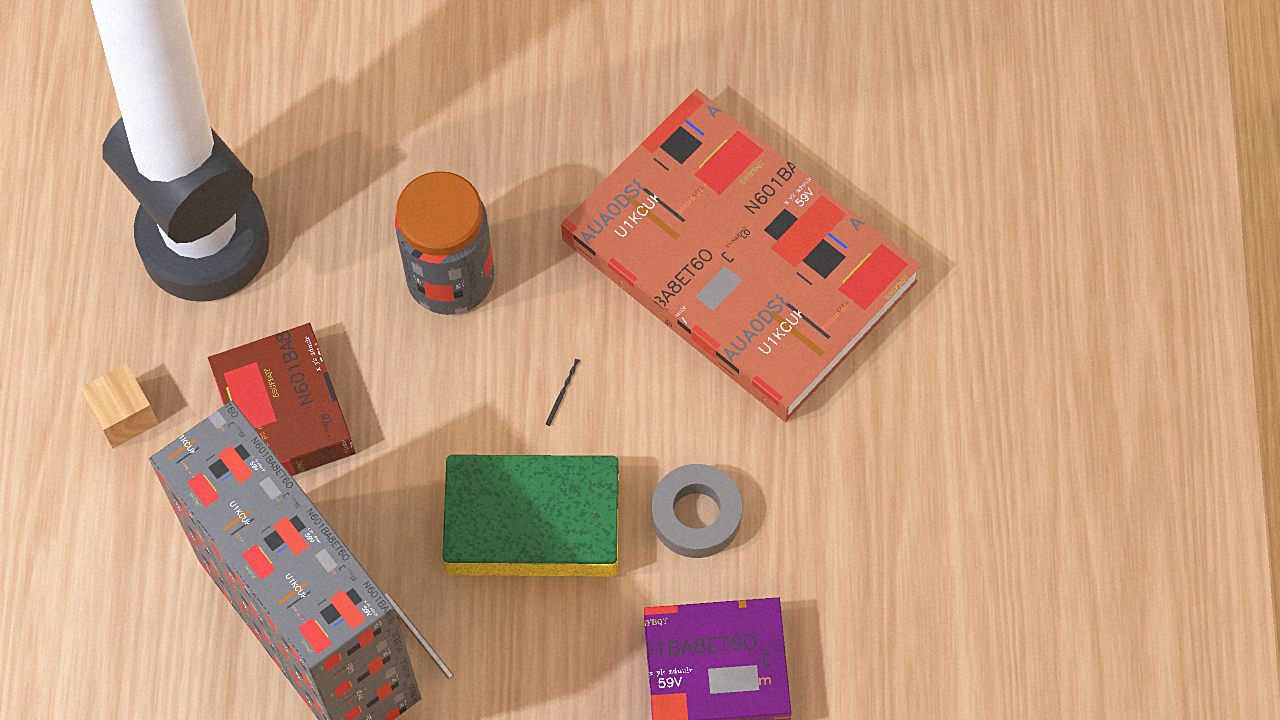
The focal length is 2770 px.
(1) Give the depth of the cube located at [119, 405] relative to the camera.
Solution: 6.1 feet
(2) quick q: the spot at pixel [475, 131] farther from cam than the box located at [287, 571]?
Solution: Yes
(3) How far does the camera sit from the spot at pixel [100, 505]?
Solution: 6.1 feet
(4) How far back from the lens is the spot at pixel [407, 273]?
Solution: 6.2 feet
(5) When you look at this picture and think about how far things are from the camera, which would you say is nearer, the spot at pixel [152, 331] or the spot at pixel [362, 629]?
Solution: The spot at pixel [362, 629]
